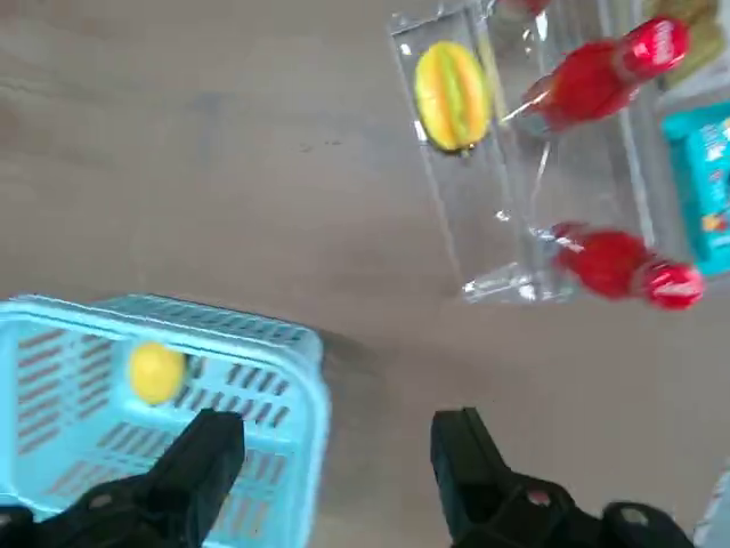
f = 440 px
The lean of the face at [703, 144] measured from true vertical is 89 deg.
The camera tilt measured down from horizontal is 79 deg.
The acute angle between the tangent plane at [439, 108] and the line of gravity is 56 deg.
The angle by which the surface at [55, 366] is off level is 83 deg.
